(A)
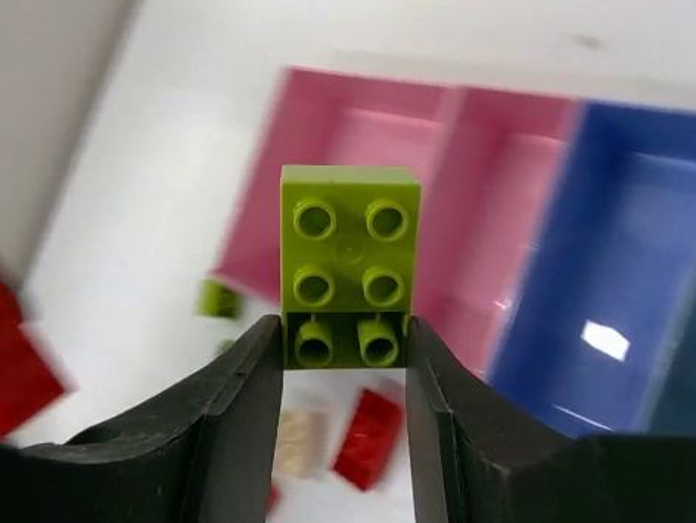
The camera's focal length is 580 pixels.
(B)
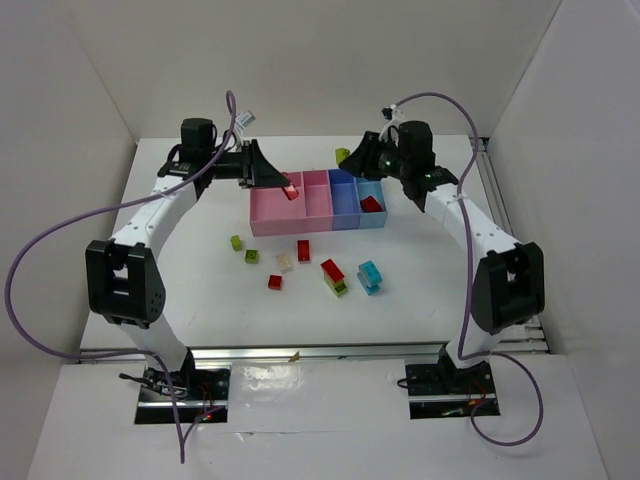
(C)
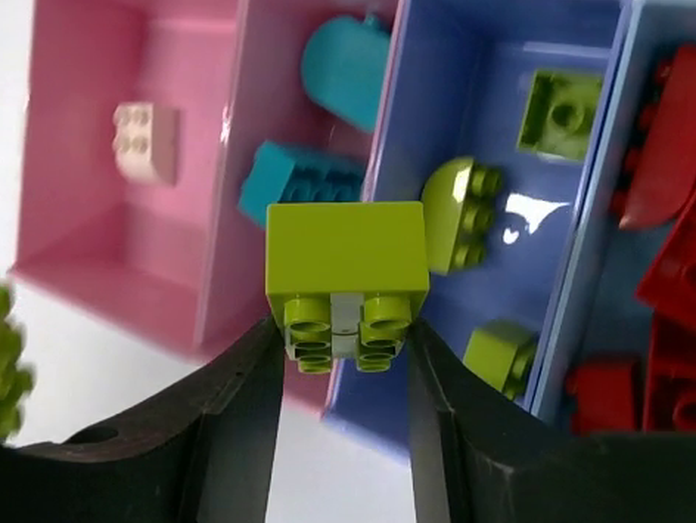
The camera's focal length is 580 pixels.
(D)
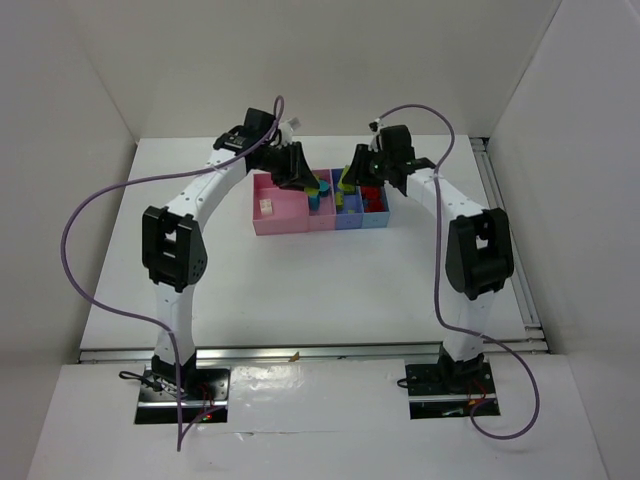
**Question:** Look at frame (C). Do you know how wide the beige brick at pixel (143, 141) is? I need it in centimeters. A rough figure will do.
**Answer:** 4 cm.

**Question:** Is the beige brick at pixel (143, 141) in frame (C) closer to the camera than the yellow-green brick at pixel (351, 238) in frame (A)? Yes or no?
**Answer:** No.

